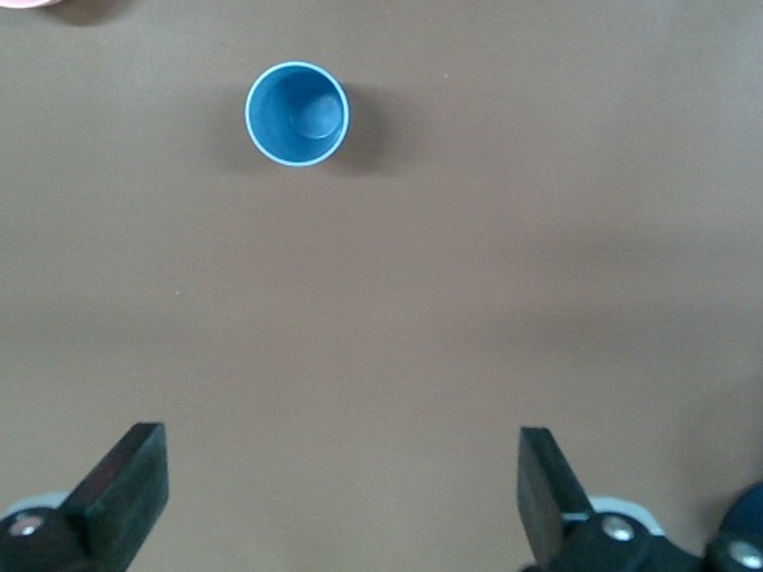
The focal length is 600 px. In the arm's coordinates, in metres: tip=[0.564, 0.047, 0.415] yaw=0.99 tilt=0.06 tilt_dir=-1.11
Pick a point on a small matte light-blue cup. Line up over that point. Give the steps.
Small matte light-blue cup: at (296, 101)
Where the gripper would land: (384, 213)
Gap right in the image ~ -0.079 m
Gap up in the image ~ 0.106 m
Image right, in the arm's axes = (cos(yaw), sin(yaw)) = (cos(0.99), sin(0.99)) = (0.549, 0.836)
Image up, in the arm's axes = (-sin(yaw), cos(yaw)) = (-0.836, 0.549)
Move = gap right * image right + gap up * image up = -0.079 * (0.549, 0.836) + 0.106 * (-0.836, 0.549) = (-0.132, -0.008) m
Target = tip + move = (0.564, 0.047) + (-0.132, -0.008) = (0.432, 0.039) m
Distance to move = sqrt((-0.132)**2 + (-0.008)**2) = 0.132 m
Lined up before the move (within 0.02 m)? 0.132 >= 0.02, so no
